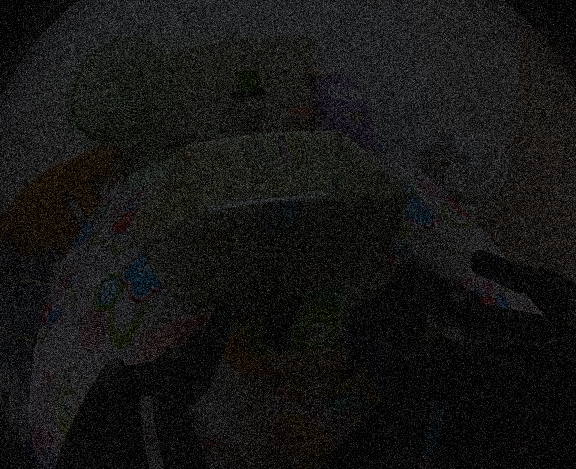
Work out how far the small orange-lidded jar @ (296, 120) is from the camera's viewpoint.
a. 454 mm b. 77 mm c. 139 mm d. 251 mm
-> a. 454 mm
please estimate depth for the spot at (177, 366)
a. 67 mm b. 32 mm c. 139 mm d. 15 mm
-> a. 67 mm
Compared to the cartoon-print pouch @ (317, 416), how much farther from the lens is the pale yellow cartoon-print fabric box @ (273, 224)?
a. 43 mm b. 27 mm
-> a. 43 mm
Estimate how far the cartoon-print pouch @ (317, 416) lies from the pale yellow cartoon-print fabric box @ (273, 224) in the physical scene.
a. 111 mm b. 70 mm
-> a. 111 mm
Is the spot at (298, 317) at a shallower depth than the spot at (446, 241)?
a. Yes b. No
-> a. Yes
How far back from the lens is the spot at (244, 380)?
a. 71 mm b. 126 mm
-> b. 126 mm
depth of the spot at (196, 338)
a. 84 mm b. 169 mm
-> a. 84 mm
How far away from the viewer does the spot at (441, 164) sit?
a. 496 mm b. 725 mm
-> b. 725 mm
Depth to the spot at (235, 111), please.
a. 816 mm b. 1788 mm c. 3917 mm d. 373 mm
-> d. 373 mm
